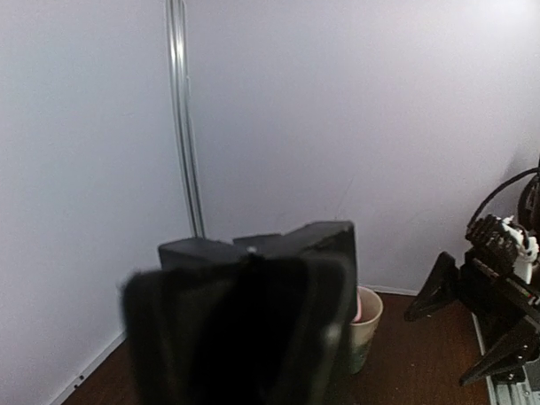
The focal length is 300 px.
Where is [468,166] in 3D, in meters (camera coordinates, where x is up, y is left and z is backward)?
(0.081, -0.425, -0.541)

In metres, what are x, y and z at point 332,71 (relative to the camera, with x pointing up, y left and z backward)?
(0.278, -0.130, -0.582)

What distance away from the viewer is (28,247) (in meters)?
0.37

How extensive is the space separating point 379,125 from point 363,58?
0.15 meters

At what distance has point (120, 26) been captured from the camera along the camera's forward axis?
50.8cm

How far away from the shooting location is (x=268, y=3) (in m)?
0.57

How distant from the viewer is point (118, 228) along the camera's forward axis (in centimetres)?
56.7

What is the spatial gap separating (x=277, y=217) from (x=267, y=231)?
0.05m

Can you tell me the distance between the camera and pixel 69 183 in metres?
0.45

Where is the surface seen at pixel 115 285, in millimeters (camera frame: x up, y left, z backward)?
(-173, 326, -555)

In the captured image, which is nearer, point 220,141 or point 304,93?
point 304,93

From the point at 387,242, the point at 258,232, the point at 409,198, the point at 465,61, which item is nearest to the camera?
the point at 465,61

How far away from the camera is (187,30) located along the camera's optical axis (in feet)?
2.15

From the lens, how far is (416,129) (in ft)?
1.84

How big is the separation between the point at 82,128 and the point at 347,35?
55.1 centimetres

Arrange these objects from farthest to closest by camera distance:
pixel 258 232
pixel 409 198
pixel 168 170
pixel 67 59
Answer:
pixel 258 232 → pixel 168 170 → pixel 409 198 → pixel 67 59

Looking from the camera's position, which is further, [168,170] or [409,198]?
[168,170]

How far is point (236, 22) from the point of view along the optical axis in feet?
2.01

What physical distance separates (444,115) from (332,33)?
290 millimetres

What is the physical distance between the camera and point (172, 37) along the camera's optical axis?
2.145ft

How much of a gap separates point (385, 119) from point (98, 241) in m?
0.63

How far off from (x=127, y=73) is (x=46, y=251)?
0.39 metres

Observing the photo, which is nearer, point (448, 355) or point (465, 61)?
point (448, 355)
